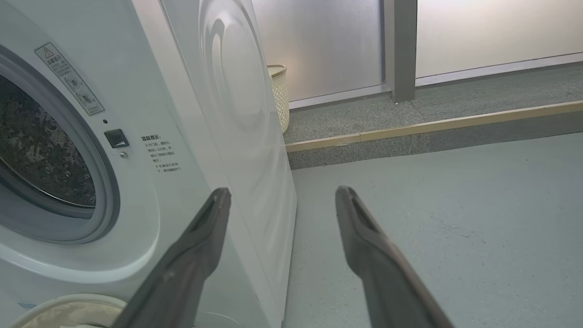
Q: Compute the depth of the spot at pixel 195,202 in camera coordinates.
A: About 13.7 in
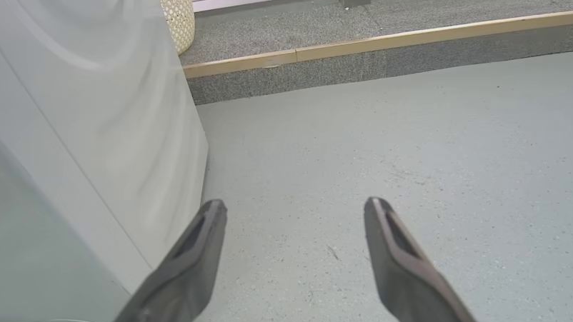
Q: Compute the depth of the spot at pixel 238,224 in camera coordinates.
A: About 27.1 in
